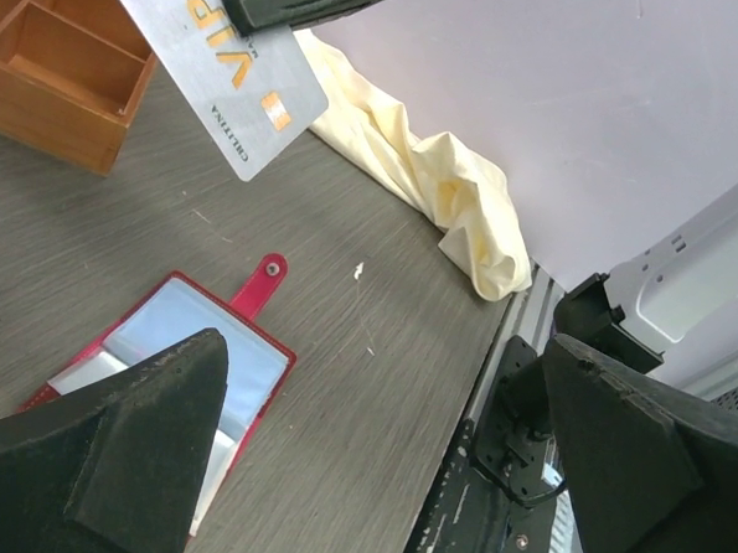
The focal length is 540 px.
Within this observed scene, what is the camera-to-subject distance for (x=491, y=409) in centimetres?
47.2

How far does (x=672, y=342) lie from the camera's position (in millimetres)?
389

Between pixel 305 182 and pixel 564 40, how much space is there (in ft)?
1.21

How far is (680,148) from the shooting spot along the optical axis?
0.64m

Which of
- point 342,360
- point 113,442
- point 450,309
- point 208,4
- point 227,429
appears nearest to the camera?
point 113,442

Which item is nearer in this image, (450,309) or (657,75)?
(450,309)

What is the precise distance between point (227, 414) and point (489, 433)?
0.23 meters

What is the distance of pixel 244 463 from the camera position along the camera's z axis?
0.32 meters

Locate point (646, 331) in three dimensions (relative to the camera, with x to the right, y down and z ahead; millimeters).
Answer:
(207, 41, 389)

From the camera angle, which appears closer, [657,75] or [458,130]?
[657,75]

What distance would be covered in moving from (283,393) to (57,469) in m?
0.29

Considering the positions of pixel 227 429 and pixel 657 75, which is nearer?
pixel 227 429

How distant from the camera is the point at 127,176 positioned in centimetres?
40.2

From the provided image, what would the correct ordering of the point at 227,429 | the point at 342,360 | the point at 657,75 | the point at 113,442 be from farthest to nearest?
the point at 657,75, the point at 342,360, the point at 227,429, the point at 113,442

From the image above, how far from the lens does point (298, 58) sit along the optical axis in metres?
0.18

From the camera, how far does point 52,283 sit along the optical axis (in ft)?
1.04

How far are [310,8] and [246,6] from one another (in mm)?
26

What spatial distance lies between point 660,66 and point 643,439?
2.163 ft

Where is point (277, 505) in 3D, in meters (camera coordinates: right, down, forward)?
(-0.053, 0.132, 0.310)

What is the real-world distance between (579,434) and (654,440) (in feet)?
0.11

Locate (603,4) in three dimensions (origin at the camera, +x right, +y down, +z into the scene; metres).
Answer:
(0.272, -0.316, 0.608)

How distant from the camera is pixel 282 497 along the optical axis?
31.5 centimetres

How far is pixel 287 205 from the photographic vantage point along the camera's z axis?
0.50m
